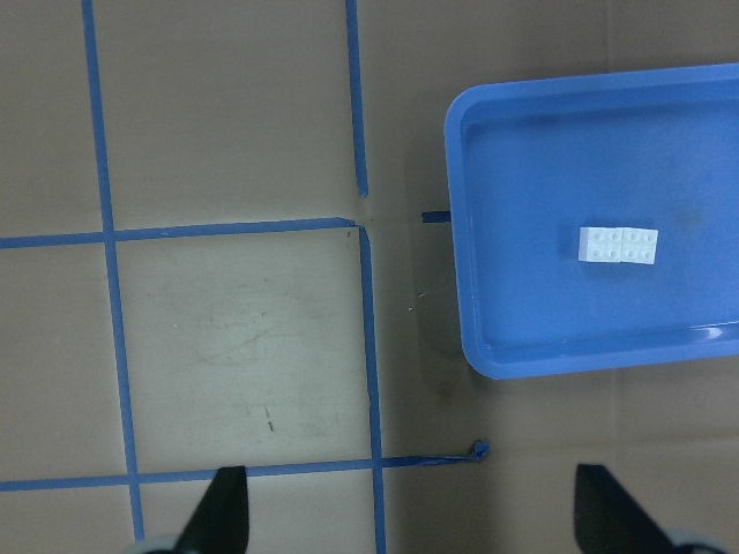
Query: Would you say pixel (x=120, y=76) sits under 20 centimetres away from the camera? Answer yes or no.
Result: no
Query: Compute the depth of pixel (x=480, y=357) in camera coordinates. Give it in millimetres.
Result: 494
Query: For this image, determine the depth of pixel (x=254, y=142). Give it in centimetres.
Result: 50.1
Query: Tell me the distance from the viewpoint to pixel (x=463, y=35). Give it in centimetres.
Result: 49.7
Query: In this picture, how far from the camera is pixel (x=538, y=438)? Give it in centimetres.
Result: 53.3
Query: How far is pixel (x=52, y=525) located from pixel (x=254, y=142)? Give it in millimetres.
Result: 429
